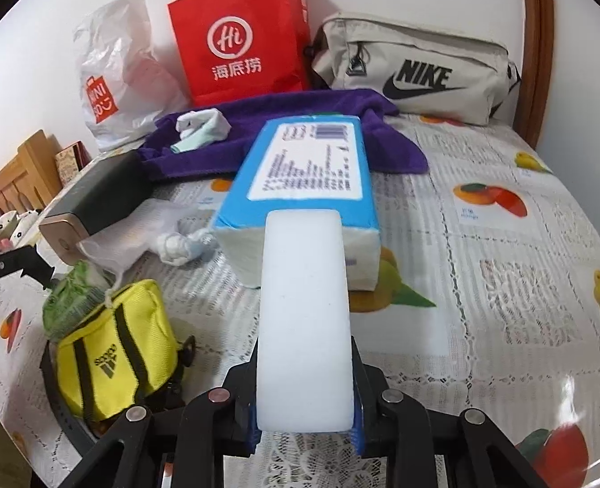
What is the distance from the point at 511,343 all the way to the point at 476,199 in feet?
0.49

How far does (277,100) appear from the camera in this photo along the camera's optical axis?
0.41 metres

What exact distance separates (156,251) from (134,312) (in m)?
0.08

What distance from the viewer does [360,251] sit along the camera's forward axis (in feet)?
0.47

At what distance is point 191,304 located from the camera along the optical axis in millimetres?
172

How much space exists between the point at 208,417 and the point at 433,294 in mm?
148

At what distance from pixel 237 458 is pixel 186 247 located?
14.7cm

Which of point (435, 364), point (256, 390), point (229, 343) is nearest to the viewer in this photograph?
point (256, 390)

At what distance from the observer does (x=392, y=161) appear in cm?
26.2

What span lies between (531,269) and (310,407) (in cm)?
20.4

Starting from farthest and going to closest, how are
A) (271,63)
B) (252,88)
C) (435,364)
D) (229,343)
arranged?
(252,88)
(271,63)
(229,343)
(435,364)

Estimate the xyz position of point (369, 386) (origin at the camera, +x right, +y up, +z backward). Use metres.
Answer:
(0.022, -0.044, -0.076)

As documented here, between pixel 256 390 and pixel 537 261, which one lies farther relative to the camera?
pixel 537 261

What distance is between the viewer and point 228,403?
0.07 metres

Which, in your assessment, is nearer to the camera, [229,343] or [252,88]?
[229,343]

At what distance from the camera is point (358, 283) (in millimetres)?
162

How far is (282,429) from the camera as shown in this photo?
0.07 metres

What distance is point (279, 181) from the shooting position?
0.524ft

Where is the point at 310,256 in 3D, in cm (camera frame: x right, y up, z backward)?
(0.4, -0.4, -9.7)

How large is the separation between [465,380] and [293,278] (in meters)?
0.11

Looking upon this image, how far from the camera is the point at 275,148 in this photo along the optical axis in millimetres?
194

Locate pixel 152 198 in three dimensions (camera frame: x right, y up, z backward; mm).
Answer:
(-173, 58, -290)

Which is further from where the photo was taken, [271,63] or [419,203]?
[271,63]
